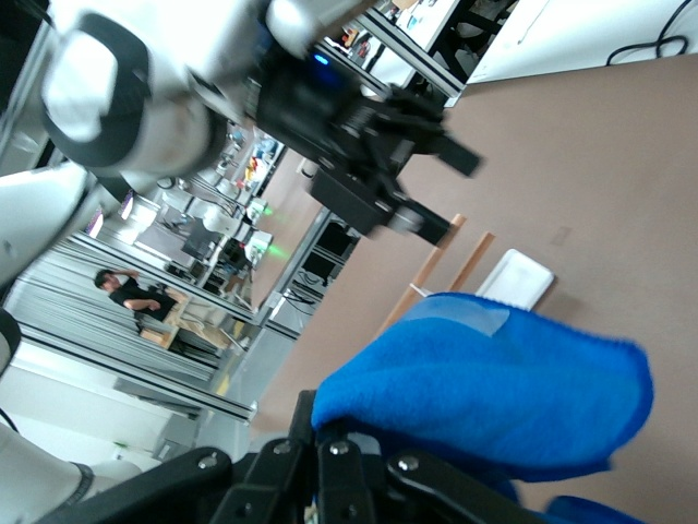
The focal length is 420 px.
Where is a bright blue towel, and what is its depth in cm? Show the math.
Pixel: (488, 384)
Opposite edges: (357, 354), (640, 425)
Size in the image = sqrt((640 - 357)^2 + (425 - 354)^2) = 292 px
Real size ≈ 9.2 cm
Depth = focal length * real size / size in the image = 420 * 9.2 / 292 = 13.2 cm
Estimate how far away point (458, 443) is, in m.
0.130
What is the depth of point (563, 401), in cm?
13.3
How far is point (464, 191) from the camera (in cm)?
87.1
